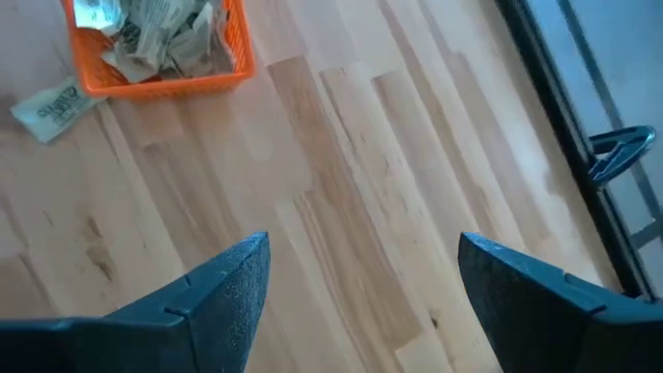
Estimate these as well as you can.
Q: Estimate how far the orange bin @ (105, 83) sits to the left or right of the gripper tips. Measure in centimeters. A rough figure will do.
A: Probably 18 cm to the left.
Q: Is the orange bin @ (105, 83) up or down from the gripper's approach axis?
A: The gripper should go up.
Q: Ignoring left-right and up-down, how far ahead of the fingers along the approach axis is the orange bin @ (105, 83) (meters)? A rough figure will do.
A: 0.16 m more.
